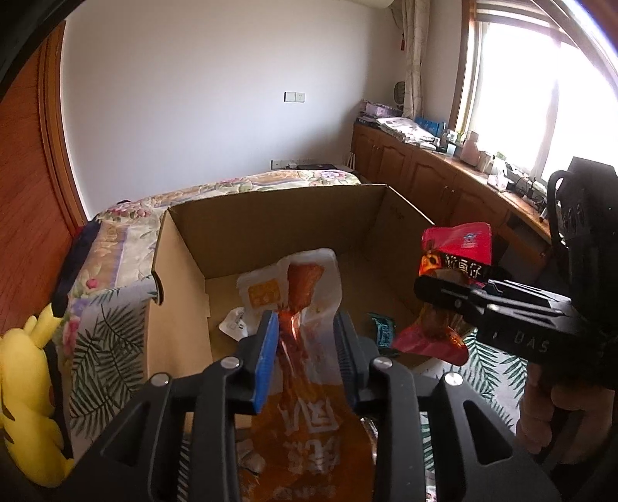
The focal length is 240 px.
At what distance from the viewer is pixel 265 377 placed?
0.261 ft

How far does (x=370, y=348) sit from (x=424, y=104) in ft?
7.07

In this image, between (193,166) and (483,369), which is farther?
(193,166)

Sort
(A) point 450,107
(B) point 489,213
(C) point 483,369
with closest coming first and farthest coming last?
(C) point 483,369, (B) point 489,213, (A) point 450,107

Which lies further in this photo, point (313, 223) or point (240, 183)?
point (240, 183)

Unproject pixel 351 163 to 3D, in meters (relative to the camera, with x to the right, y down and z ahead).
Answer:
(0.422, -0.890, 2.127)

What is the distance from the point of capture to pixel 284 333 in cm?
12.3

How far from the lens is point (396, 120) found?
1.53 meters

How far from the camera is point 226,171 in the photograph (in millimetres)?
1811

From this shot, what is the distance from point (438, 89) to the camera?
4.301 ft

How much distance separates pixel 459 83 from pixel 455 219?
108.7cm

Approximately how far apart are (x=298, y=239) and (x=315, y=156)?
191.6cm

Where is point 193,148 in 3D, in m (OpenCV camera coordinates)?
(-0.889, -0.839, 1.562)

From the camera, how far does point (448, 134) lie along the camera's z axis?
1344mm

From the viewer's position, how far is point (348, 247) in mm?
378

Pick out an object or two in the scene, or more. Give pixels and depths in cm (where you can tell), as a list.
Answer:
- orange-and-white snack packet [297,286]: 14.0 cm
- teal packet [382,328]: 27.4 cm
- open cardboard box [270,216]: 29.7 cm
- yellow plush toy [27,390]

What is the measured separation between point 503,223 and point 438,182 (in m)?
0.51

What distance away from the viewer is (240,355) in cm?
8.1
